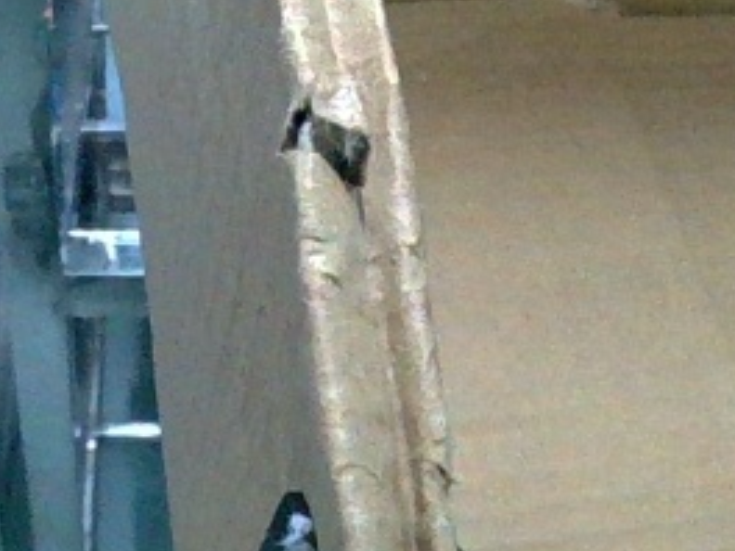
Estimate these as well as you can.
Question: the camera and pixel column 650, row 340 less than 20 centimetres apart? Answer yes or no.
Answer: no

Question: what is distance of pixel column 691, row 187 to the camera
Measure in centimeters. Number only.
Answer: 35.6

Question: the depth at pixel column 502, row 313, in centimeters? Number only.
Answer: 31.7

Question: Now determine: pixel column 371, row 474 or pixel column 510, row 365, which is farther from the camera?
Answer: pixel column 510, row 365

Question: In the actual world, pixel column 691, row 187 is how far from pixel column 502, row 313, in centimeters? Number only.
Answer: 8.2

